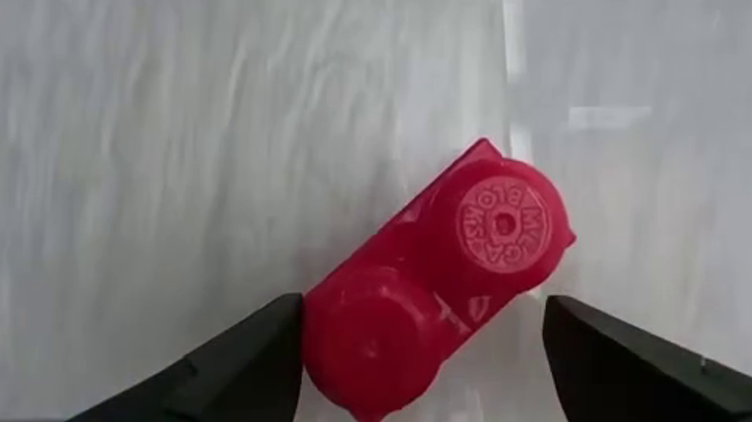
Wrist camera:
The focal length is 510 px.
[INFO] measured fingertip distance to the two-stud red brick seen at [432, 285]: 0.013 meters.
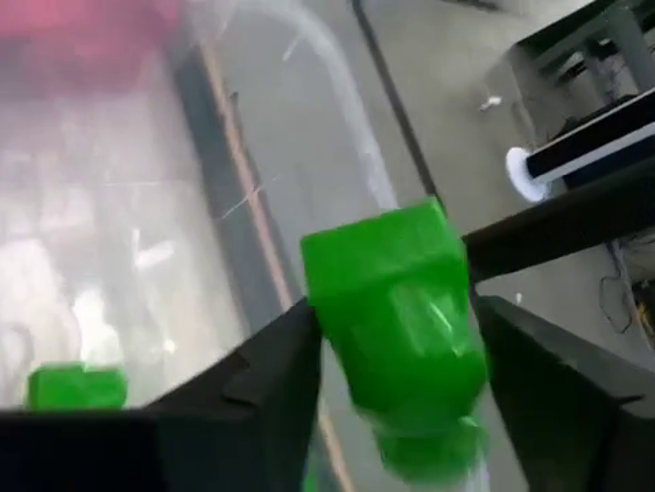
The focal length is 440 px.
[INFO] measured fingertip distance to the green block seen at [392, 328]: 0.019 meters.
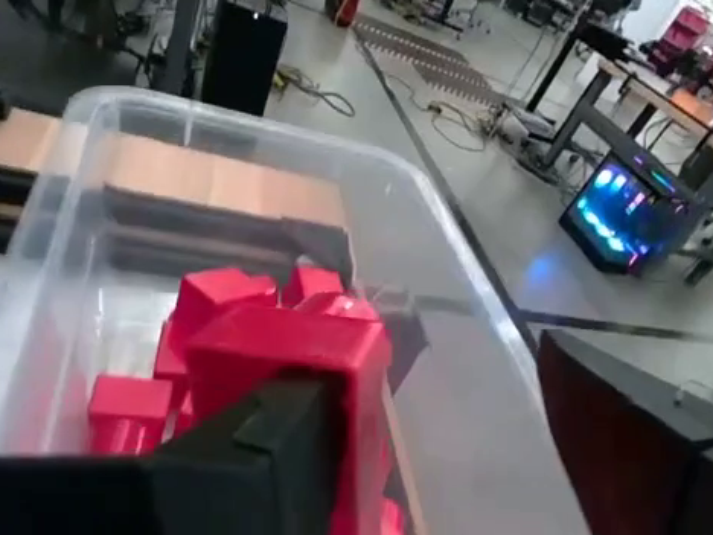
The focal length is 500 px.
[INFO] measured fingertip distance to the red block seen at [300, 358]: 0.037 meters.
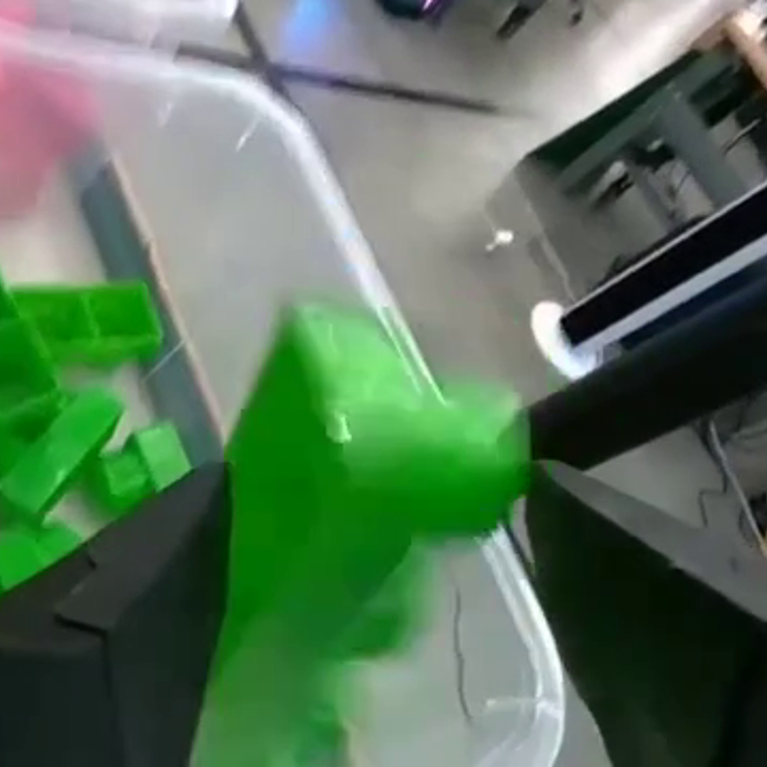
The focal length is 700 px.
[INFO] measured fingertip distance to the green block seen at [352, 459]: 0.018 meters.
